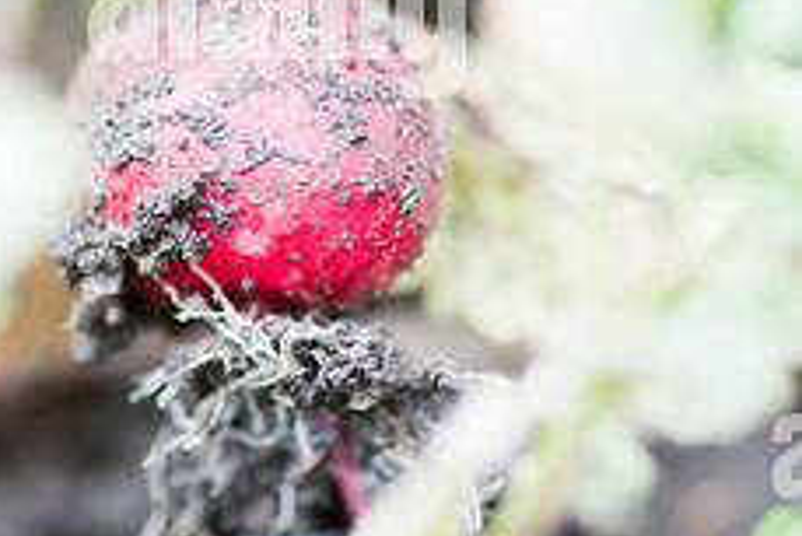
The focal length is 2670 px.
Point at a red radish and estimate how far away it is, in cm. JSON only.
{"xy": [253, 141], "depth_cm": 15.0}
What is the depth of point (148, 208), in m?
0.149
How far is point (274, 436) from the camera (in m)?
0.162
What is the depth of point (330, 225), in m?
0.150
